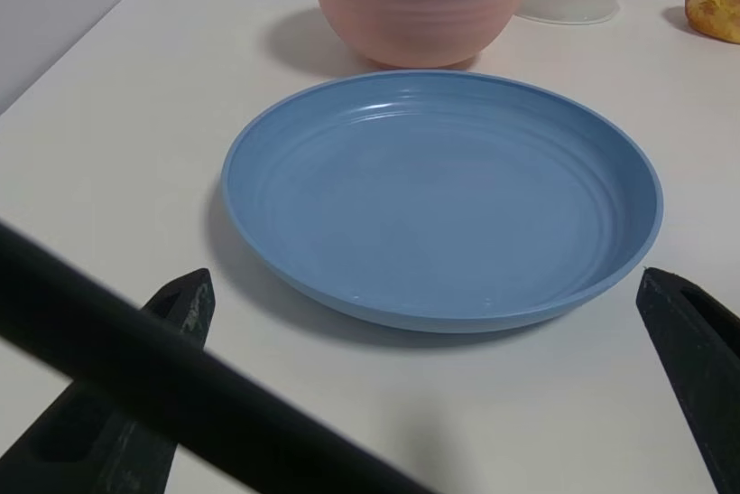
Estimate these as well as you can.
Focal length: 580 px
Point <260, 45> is 0.0cm above the table.
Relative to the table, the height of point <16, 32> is 2.8cm.
